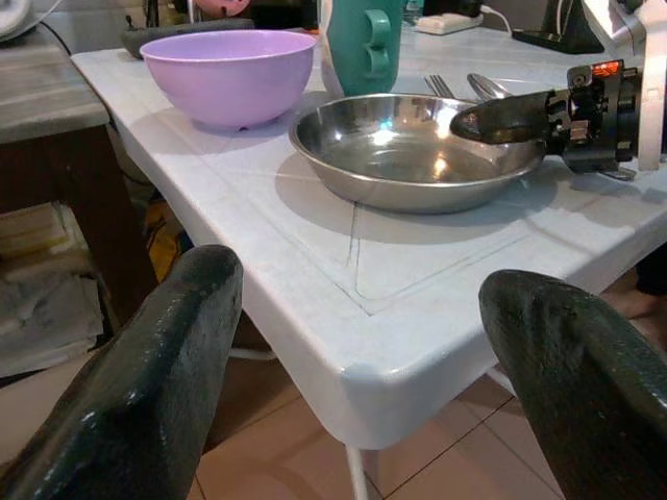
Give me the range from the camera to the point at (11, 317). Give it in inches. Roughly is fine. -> roughly 32 in
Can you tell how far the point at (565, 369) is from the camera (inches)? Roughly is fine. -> roughly 3 in
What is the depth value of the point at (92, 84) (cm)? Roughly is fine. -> roughly 51 cm
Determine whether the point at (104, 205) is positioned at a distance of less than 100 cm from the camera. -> yes
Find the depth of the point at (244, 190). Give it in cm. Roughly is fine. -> roughly 27 cm
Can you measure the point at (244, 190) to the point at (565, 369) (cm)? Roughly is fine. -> roughly 23 cm
